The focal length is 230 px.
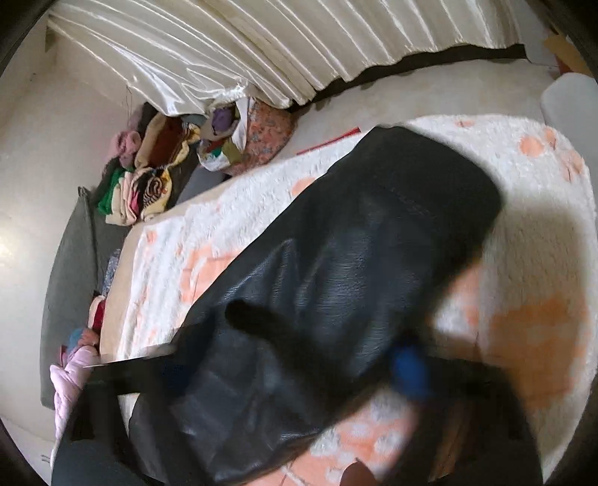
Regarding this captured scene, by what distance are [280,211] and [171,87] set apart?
5.414ft

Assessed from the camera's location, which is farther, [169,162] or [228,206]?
[169,162]

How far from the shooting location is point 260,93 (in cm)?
108.1

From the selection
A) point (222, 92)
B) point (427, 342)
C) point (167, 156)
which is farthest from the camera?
point (167, 156)

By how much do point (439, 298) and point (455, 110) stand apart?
923 mm

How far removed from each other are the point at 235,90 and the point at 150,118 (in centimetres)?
74.1

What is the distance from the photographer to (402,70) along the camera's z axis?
0.845 meters

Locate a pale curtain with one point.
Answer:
(224,45)

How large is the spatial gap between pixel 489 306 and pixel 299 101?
136.3 centimetres

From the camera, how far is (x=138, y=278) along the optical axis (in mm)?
472

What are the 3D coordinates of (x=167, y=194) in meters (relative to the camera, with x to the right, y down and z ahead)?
(-0.806, -0.316, 1.240)

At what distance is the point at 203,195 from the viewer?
30.1cm

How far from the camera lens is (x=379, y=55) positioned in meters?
0.767

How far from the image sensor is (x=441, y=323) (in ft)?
0.240

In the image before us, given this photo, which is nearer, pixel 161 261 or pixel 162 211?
pixel 161 261

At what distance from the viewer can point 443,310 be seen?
0.075 m

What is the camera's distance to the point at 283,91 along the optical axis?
1.090m

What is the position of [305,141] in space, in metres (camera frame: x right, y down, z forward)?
(0.044, -0.550, 1.120)
